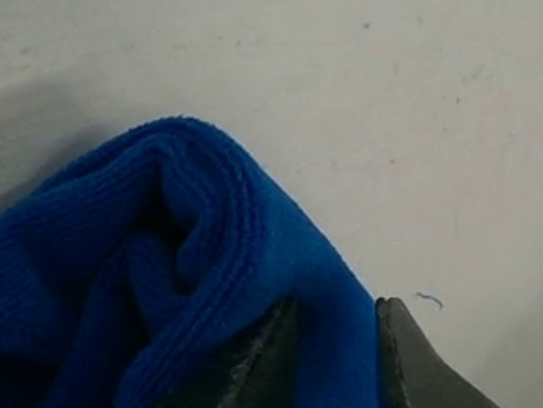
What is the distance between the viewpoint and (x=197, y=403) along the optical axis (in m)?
0.094

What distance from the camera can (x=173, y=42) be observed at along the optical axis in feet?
0.565

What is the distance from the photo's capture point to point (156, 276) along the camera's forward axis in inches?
5.36

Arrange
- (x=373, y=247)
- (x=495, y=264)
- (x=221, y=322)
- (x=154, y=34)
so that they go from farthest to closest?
1. (x=495, y=264)
2. (x=373, y=247)
3. (x=154, y=34)
4. (x=221, y=322)

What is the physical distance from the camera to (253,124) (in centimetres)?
19.6

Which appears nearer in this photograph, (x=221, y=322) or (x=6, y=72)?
(x=221, y=322)

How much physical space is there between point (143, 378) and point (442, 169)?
177 mm

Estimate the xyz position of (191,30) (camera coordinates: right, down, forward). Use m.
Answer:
(-0.018, -0.041, 0.175)

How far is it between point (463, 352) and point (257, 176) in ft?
0.686

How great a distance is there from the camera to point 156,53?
0.169 m

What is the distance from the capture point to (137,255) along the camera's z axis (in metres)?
0.138

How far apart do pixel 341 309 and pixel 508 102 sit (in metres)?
0.187

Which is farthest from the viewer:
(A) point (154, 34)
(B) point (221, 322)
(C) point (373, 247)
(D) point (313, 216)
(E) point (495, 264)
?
(E) point (495, 264)

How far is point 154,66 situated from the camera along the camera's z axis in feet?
0.557

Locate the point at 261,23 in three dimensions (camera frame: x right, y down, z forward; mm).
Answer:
(-2, -47, 191)

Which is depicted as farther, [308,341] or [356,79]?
[356,79]

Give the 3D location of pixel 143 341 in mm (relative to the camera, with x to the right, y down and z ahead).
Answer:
(-23, 25, 141)

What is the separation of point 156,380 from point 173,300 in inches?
0.64

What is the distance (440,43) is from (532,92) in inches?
3.43

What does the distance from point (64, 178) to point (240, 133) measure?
56 mm

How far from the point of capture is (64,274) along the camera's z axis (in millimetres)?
139

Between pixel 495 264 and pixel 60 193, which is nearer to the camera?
pixel 60 193

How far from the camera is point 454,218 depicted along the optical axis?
11.22 inches
